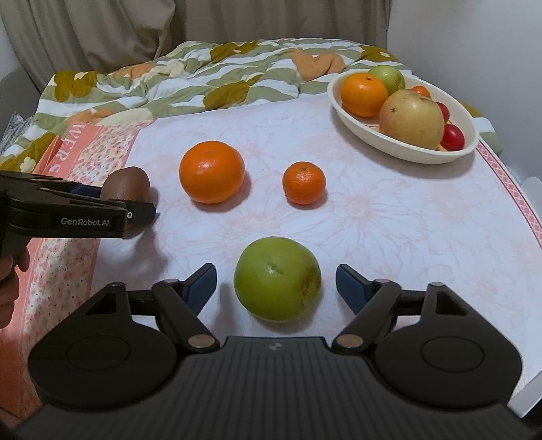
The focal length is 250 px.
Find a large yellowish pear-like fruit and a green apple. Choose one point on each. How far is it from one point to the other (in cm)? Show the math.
Large yellowish pear-like fruit: pixel (409, 116), depth ≈ 20.4 cm
Green apple: pixel (277, 278), depth ≈ 13.0 cm
Difference in the image plane ≈ 17.6 cm
Depth difference = 20.4 - 13.0 = 7.4 cm
Distance = √(difference in the image plane² + depth difference²) = √(17.6² + 7.4²) = 19.1 cm
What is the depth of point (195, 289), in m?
0.108
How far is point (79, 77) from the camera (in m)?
0.727
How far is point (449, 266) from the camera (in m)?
0.168
